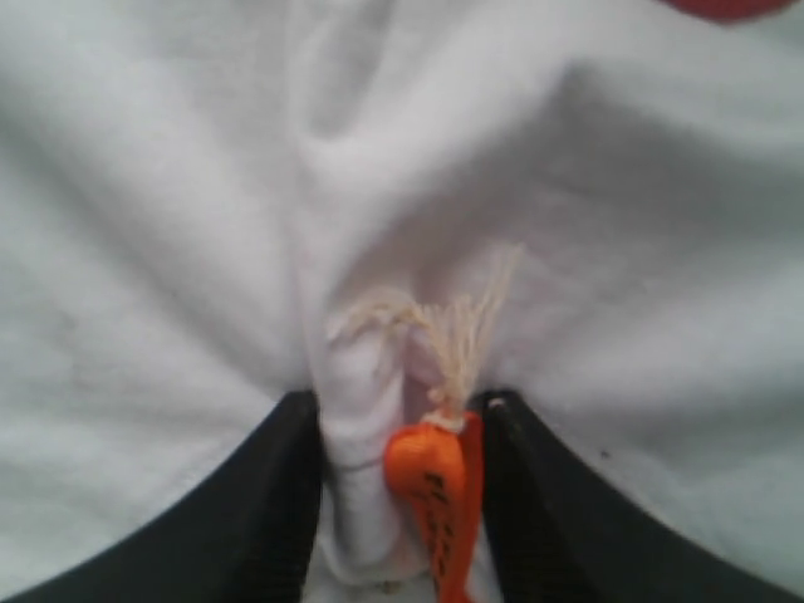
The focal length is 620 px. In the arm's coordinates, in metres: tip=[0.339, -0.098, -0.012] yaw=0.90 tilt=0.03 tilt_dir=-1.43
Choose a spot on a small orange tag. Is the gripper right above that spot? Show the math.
Small orange tag: pixel (432, 495)
Going straight down, the gripper lands at: (408, 438)
Gap right in the image ≈ 0.004 m
Gap up in the image ≈ 0.000 m
Image right, in the arm's axes = (cos(yaw), sin(yaw)) = (cos(0.90), sin(0.90)) = (0.622, 0.783)
Image up, in the arm's axes = (-sin(yaw), cos(yaw)) = (-0.783, 0.622)
Move = gap right · image right + gap up · image up = 0.004 · (0.622, 0.783) + 0.000 · (-0.783, 0.622) = (0.002, 0.003) m
New position = tip + move = (0.339, -0.098) + (0.002, 0.003) = (0.341, -0.095) m
Distance to move = √(0.002² + 0.003²) = 0.004 m
Lined up (within 0.02 m)? 0.004 < 0.02, so yes
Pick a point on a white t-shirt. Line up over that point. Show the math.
White t-shirt: pixel (165, 225)
Going straight down, the gripper lands at: (408, 438)
Gap right in the image ≈ -0.043 m
Gap up in the image ≈ 0.041 m
Image right, in the arm's axes = (cos(yaw), sin(yaw)) = (cos(0.90), sin(0.90)) = (0.622, 0.783)
Image up, in the arm's axes = (-sin(yaw), cos(yaw)) = (-0.783, 0.622)
Move = gap right · image right + gap up · image up = -0.043 · (0.622, 0.783) + 0.041 · (-0.783, 0.622) = (-0.059, -0.008) m
New position = tip + move = (0.339, -0.098) + (-0.059, -0.008) = (0.280, -0.106) m
Distance to move = √((-0.059)² + (-0.008)²) = 0.060 m
Lined up before moving (within 0.02 m)? 0.060 ≥ 0.02, so no
